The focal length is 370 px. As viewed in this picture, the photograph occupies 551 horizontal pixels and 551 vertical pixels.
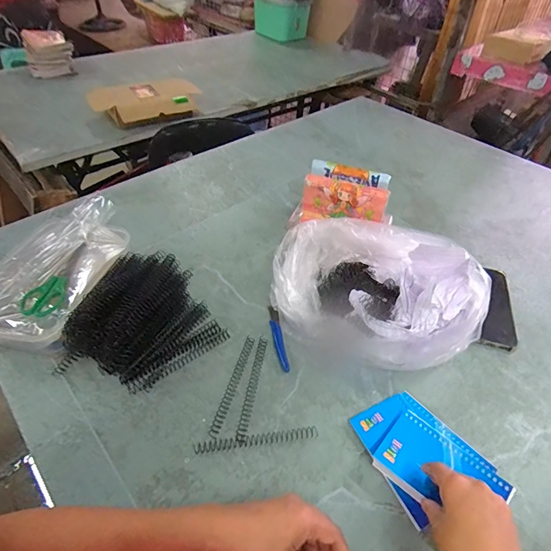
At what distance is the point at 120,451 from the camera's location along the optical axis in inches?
17.96

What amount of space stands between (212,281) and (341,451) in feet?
1.106

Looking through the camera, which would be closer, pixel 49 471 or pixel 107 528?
pixel 107 528

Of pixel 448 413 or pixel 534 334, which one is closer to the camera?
pixel 448 413

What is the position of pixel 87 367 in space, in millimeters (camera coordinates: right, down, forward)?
(-269, 132, 532)

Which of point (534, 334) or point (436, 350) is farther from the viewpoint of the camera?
point (534, 334)

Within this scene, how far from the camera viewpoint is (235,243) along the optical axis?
0.721 meters

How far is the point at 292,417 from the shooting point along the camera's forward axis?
1.578 feet

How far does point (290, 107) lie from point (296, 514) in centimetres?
217.2

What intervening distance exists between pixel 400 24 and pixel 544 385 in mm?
2584

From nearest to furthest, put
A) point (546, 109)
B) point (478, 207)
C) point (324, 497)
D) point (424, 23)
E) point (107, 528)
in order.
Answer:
point (107, 528) → point (324, 497) → point (478, 207) → point (546, 109) → point (424, 23)

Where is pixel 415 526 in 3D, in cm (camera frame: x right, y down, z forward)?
(15.0, 26.9, 39.8)

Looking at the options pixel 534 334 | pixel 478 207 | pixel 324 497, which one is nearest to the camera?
pixel 324 497

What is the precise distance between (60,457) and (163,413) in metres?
0.125

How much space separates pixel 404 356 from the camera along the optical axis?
49.8 centimetres

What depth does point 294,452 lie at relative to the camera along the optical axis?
451 mm

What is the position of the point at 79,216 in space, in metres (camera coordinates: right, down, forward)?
(-0.338, -0.102, 0.642)

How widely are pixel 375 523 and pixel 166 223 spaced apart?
1.982 feet

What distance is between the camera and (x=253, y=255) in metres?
0.698

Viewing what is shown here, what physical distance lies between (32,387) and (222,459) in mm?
286

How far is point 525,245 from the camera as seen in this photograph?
29.33 inches

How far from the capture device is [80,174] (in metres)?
1.410

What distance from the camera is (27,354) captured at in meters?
0.546
